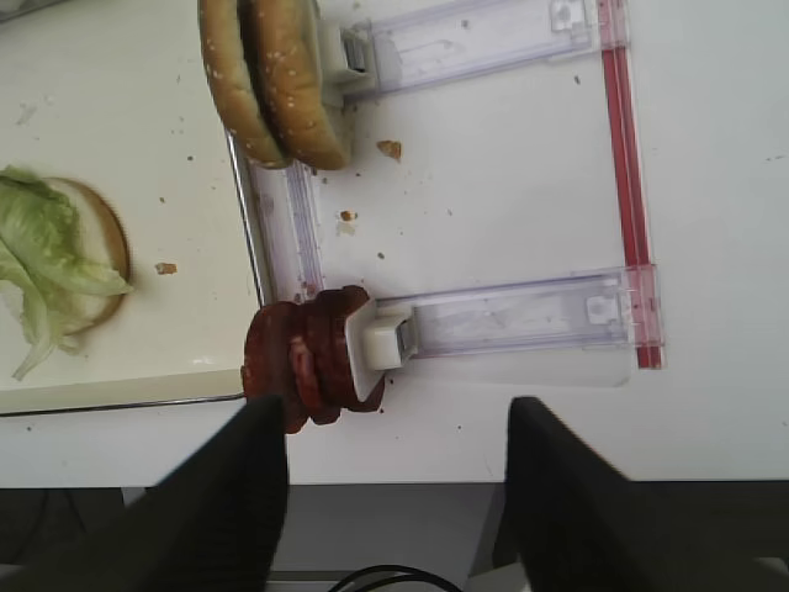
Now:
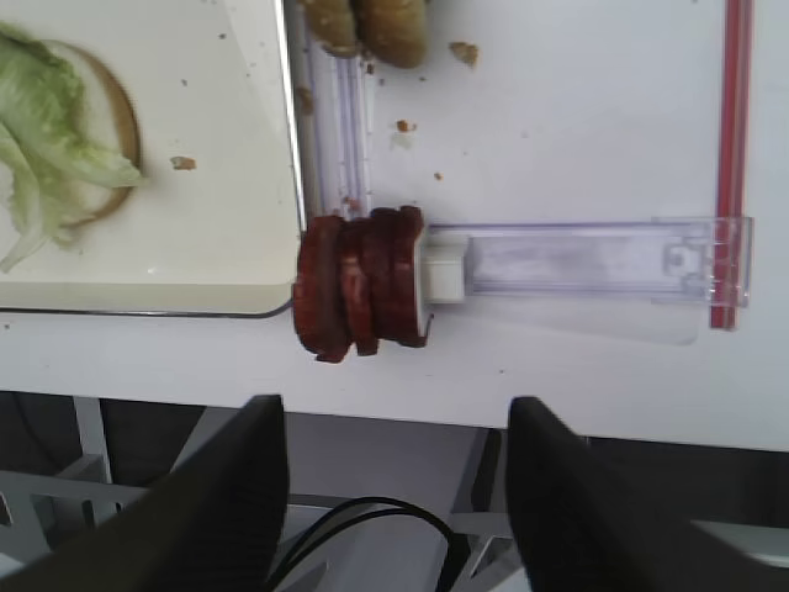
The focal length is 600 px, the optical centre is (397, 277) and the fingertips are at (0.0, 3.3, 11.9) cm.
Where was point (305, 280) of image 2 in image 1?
[252, 362]
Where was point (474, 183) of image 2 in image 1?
[411, 258]
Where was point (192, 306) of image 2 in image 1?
[183, 394]
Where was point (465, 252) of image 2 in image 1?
[404, 321]
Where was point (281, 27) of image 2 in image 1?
[232, 148]
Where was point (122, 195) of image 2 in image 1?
[116, 302]
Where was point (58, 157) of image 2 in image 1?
[58, 275]
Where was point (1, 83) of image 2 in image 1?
[9, 219]
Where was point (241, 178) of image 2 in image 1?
[214, 275]
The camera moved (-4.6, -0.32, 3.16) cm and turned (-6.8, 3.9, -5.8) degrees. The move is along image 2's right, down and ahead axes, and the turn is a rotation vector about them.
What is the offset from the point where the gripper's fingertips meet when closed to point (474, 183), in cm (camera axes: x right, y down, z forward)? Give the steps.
In image 1: (411, 258)
Lens distortion: small
Without the rotation = (411, 258) rotated by (6.8, -3.9, 5.8) degrees = (376, 186)
Disparity in x = 376 - 474 = -98 px
Pixels from centre = 376 - 397 = -21 px
Depth = (focal length × move right - pixels from centre × move ahead) / disparity = (600 × (-4.6) - (-21) × 3.16) / (-98) = (-2760 - (-66.36)) / (-98) = -2693.64 / (-98) = 27.5 cm
Right of the camera = (x - centre x) × depth / focal length = (474 - 397) × 27.5 / 600 = 3.5 cm
Down from the camera = (y - centre y) × depth / focal length = (183 - 277) × 27.5 / 600 = -4.3 cm
Offset = (right, down, depth) - fingertips = (3.5, -4.3, 27.5) - (0.0, 3.3, 11.9) = (3.5, -7.6, 15.6) cm
Is that point where the fingertips would close? no
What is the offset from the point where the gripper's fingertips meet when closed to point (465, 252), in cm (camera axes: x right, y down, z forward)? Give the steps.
In image 1: (404, 321)
Lens distortion: small
Without the rotation = (404, 321) rotated by (6.8, -3.9, 5.8) degrees = (362, 248)
Disparity in x = 362 - 465 = -103 px
Pixels from centre = 362 - 397 = -35 px
Depth = (focal length × move right - pixels from centre × move ahead) / disparity = (600 × (-4.6) - (-35) × 3.16) / (-103) = (-2760 - (-110.6)) / (-103) = -2649.4 / (-103) = 25.7 cm
Right of the camera = (x - centre x) × depth / focal length = (465 - 397) × 25.7 / 600 = 2.9 cm
Down from the camera = (y - centre y) × depth / focal length = (252 - 277) × 25.7 / 600 = -1.1 cm
Offset = (right, down, depth) - fingertips = (2.9, -1.1, 25.7) - (0.0, 3.3, 11.9) = (2.9, -4.4, 13.8) cm
Is that point where the fingertips would close? no
